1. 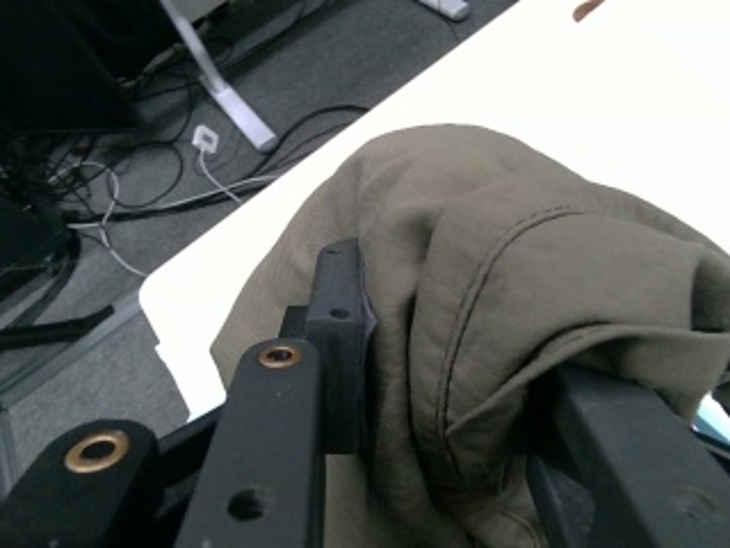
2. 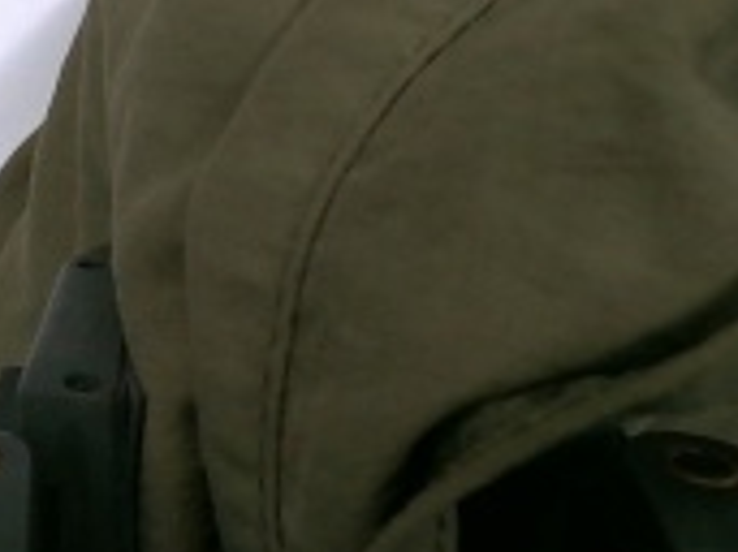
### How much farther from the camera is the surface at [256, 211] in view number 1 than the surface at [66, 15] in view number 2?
31.3 cm

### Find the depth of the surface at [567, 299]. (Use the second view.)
7.8 cm

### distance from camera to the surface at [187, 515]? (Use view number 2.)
8.1 cm

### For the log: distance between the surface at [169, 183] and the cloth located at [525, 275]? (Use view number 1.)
159.0 cm

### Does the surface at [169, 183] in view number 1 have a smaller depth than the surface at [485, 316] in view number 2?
no

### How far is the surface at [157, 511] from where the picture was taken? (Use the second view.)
8.1 cm

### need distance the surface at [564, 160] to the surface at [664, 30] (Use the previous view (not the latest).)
17.9 cm

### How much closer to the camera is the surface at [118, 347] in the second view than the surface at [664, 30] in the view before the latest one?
36.4 cm

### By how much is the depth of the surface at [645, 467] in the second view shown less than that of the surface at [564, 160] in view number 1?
32.8 cm

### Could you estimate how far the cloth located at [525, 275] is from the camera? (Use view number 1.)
7.4 cm

